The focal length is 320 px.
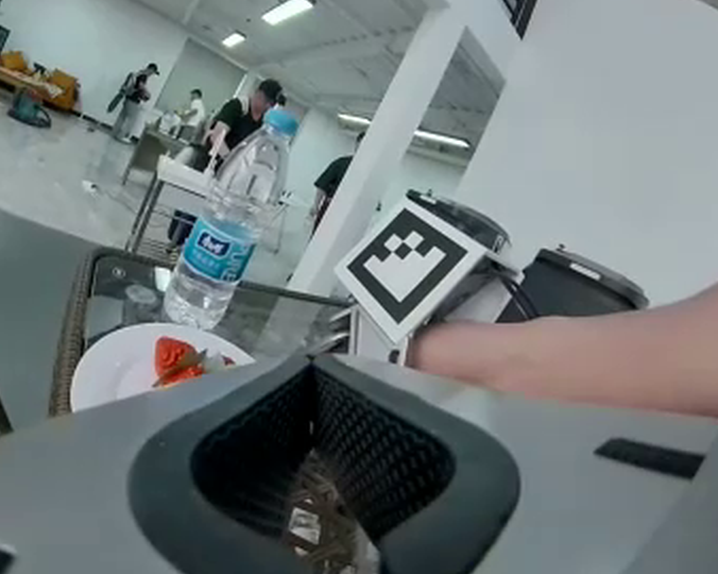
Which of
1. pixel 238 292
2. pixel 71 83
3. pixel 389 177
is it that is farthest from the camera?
pixel 71 83

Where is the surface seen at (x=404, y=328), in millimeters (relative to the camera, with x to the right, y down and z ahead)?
(21, 20, 156)

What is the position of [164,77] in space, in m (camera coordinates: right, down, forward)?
(-3.183, -3.342, 3.895)

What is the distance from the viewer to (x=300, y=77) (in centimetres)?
404.7

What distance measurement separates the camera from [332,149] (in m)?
4.768

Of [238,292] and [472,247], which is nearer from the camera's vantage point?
[472,247]

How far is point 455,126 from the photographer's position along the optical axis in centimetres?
410.0

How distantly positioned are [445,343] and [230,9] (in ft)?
16.016

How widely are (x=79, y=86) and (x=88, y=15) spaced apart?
112.2 cm

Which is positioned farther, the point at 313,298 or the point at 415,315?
the point at 313,298

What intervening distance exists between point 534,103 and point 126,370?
9.316 feet

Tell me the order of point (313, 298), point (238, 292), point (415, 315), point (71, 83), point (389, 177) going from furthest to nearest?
1. point (71, 83)
2. point (389, 177)
3. point (313, 298)
4. point (238, 292)
5. point (415, 315)

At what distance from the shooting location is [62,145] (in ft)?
7.723

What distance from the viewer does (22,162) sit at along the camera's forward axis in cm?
161.8

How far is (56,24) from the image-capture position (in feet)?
7.667

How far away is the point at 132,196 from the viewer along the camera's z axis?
251.6 cm

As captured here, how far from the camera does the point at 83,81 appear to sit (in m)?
3.095

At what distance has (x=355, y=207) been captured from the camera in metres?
2.020

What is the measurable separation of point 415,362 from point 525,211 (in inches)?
92.44

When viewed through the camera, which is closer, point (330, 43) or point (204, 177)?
point (204, 177)

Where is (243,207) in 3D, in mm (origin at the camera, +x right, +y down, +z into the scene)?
(-98, -65, 253)

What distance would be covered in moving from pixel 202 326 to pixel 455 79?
373.9 centimetres

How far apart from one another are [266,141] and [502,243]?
180.0cm
